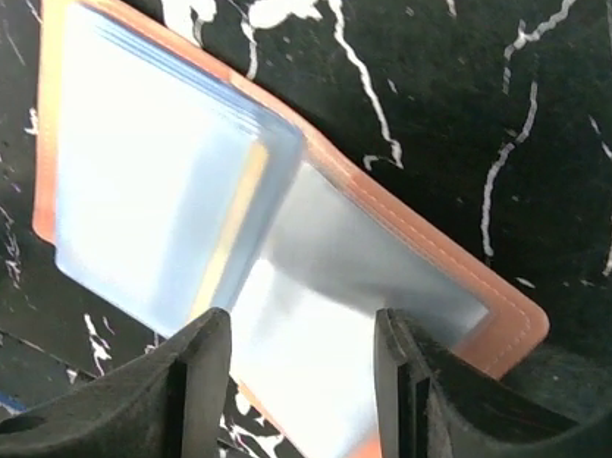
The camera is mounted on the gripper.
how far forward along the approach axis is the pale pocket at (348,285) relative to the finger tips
0.8 cm
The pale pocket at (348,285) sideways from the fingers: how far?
right 1.2 cm
